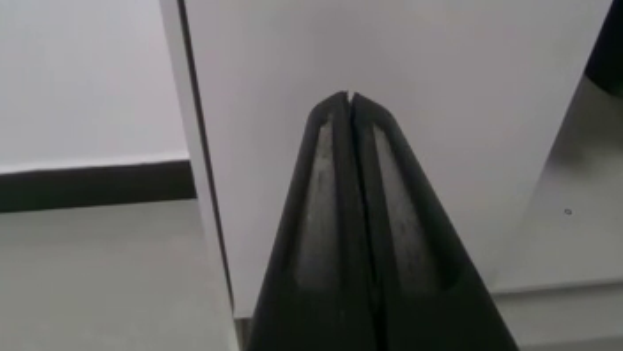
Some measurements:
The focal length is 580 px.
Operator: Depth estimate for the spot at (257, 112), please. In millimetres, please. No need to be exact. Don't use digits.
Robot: Three hundred sixty-seven millimetres.
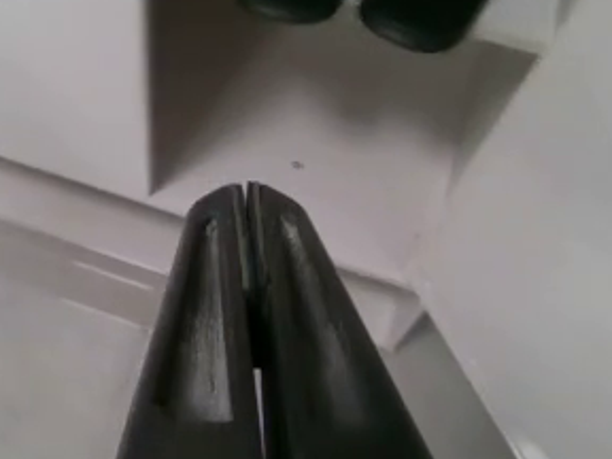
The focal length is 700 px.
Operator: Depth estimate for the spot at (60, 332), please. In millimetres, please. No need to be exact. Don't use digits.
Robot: Seven hundred eighty-seven millimetres.
